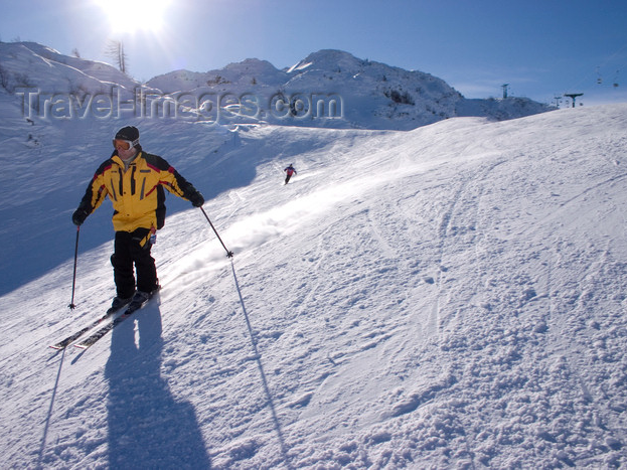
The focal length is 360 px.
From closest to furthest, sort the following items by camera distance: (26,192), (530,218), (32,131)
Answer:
(530,218) → (26,192) → (32,131)

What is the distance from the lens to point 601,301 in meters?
2.33

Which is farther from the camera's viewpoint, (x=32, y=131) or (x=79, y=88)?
(x=79, y=88)

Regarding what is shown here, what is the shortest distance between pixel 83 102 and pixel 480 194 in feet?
62.1

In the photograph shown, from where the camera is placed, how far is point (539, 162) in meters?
4.77

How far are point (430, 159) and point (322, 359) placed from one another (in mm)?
6131

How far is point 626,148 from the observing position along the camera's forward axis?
4757 mm

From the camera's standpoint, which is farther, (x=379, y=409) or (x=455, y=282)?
(x=455, y=282)

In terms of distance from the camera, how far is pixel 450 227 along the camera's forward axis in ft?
11.9

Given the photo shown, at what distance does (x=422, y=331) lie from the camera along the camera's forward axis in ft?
7.68

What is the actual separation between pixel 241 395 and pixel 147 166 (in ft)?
8.47

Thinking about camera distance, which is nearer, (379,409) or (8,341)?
(379,409)

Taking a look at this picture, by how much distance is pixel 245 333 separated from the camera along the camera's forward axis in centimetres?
268

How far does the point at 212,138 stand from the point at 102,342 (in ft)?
43.2

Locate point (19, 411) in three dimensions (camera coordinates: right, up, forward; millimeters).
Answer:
(-1973, -1182, 2383)

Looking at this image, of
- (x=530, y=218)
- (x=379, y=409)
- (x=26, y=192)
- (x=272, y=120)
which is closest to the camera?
(x=379, y=409)

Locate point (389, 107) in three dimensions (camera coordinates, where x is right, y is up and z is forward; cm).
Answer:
(566, 948, 2678)

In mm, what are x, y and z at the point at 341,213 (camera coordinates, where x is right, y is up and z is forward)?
(372, 280, 4784)

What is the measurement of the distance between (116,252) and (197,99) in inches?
937

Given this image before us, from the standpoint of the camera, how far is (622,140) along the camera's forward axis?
508 cm

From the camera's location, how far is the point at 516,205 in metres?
3.78

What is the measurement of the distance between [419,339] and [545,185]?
2.92 meters

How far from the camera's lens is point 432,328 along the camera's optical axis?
7.72ft
